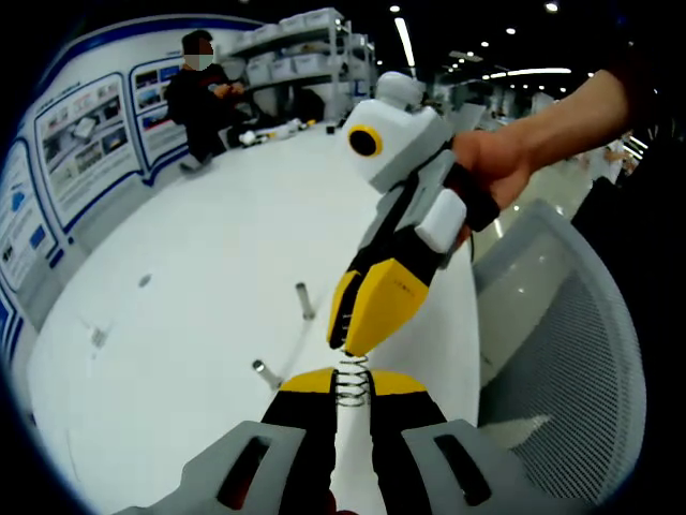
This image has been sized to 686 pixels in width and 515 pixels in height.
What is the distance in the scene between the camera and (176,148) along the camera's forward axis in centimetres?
159.7

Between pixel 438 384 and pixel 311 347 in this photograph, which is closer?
pixel 438 384

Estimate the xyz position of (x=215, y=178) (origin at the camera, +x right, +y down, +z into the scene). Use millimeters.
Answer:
(-503, -323, 730)

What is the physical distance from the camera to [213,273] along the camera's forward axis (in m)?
0.348

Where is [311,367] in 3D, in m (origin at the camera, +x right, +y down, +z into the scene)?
(-0.039, 0.116, 0.232)

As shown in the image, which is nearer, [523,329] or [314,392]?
[314,392]

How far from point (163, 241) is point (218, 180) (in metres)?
0.368

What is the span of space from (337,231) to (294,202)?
165 mm

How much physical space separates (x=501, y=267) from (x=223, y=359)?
1.338ft

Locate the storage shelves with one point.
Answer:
(306,55)

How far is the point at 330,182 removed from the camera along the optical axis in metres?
0.587

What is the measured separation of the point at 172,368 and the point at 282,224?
335 millimetres

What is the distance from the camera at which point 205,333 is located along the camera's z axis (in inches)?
10.30

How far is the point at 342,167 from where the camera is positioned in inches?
26.57

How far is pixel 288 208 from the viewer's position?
49.2cm

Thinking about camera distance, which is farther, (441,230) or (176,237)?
(176,237)

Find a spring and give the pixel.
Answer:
[353,392]

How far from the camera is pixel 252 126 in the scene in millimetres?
1164

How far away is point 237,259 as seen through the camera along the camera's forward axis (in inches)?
14.64
